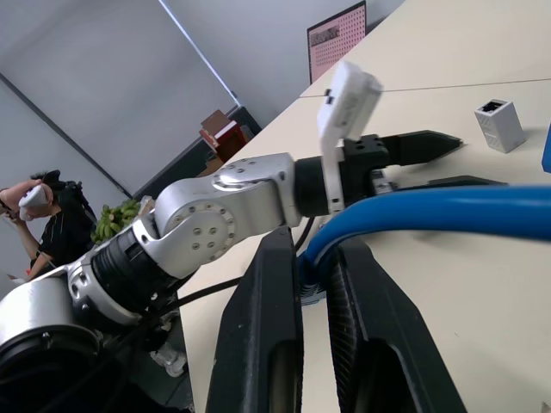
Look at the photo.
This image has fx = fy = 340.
Query: Estimate the actual length of the coupler near x=500, y=123. Report lengths in cm. Roughly is fine. Just the number.
Result: 4
